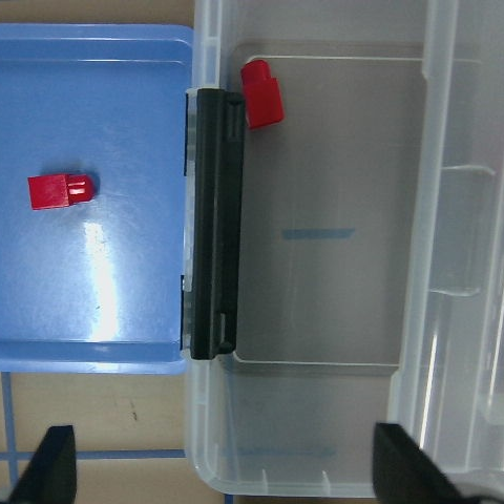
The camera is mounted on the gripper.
* **the blue tray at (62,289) side relative to gripper (left/right):** left
* **the blue tray ahead of fingertips along the gripper's pointing direction (meters):** 0.346
